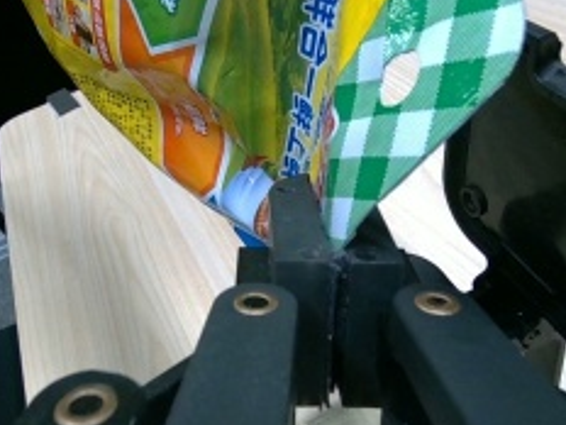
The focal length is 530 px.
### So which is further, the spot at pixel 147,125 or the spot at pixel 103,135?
The spot at pixel 103,135 lies farther out.

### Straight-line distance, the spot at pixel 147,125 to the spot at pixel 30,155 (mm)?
That's roughly 296 millimeters.

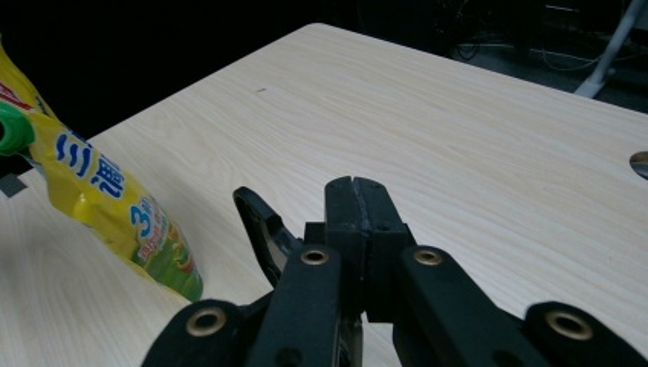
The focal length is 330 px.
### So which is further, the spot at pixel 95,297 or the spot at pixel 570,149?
The spot at pixel 570,149 lies farther out.

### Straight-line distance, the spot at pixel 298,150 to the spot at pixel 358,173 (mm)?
That's roughly 78 millimeters.

